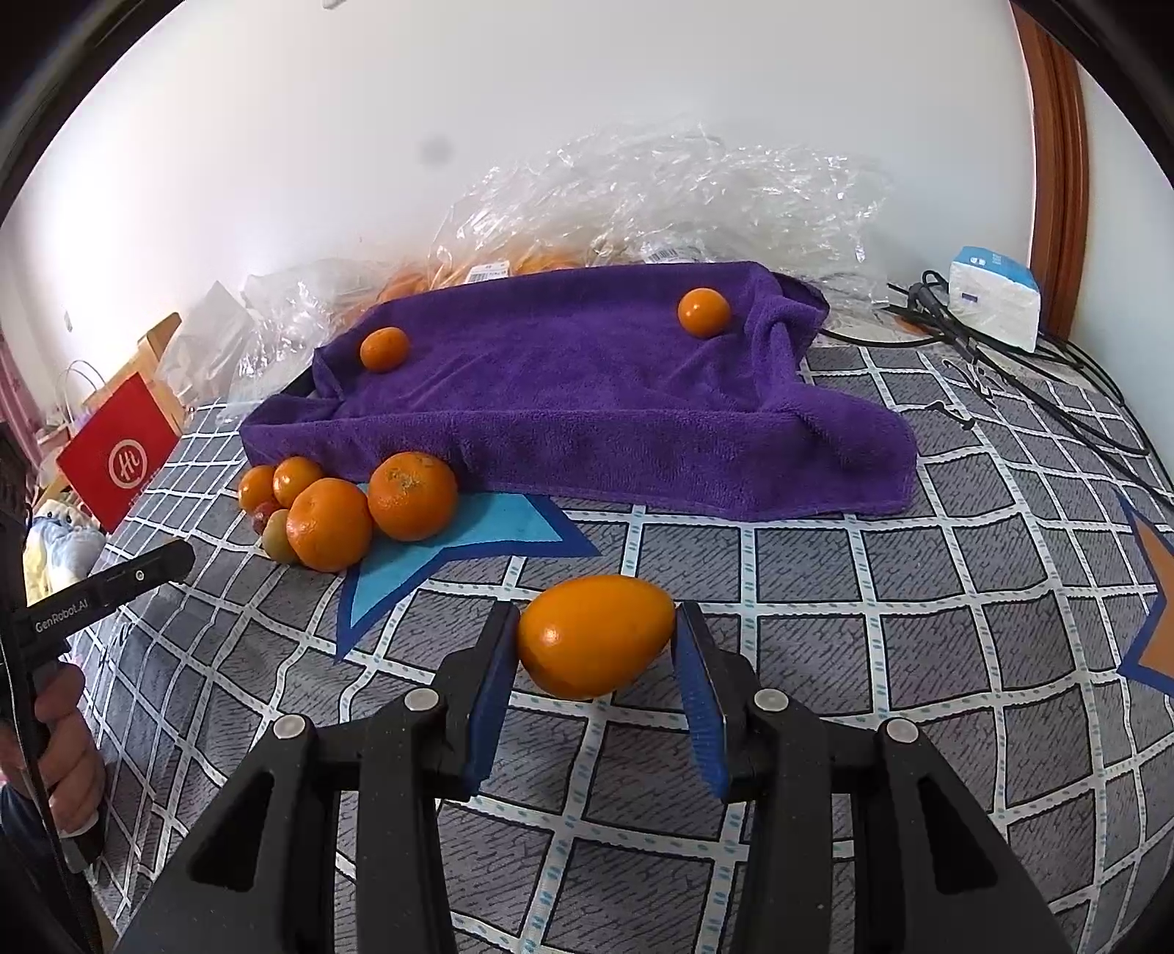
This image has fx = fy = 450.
(1) What's the range from the camera to the purple knit cloth at [556, 382]?
Solution: 253 millimeters
(2) Between the grey checked cloth at [596, 803] and the oval orange fruit at [413, 488], which is at greater depth?
Solution: the oval orange fruit
(3) Let me know the depth of the yellowish fruit at [588, 634].
Solution: 100 millimeters
(4) How far would I have to move to get from the oval orange fruit at [413, 488] to the grey checked cloth at [596, 803] in a straight line?
Solution: 134 millimeters
(5) Not the length, the width: how wide is the yellowish fruit at [588, 634]?
Solution: 39 millimeters
